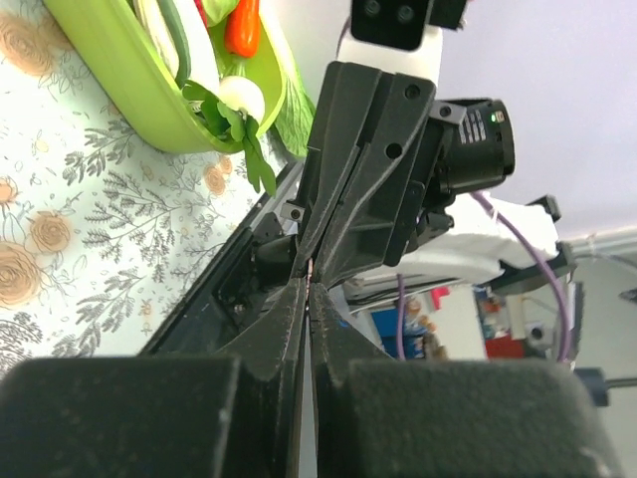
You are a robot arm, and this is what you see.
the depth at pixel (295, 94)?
597 mm
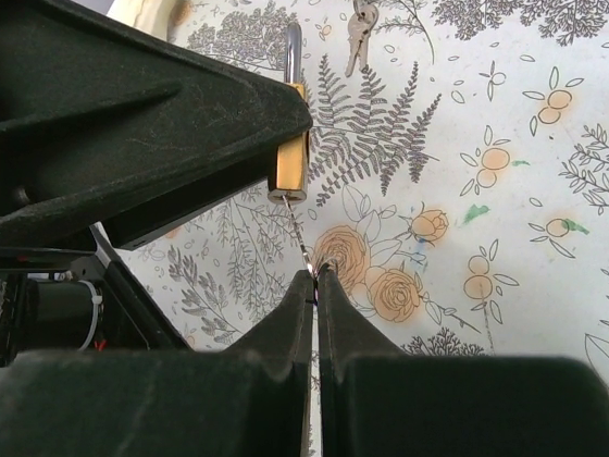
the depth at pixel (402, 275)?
216 mm
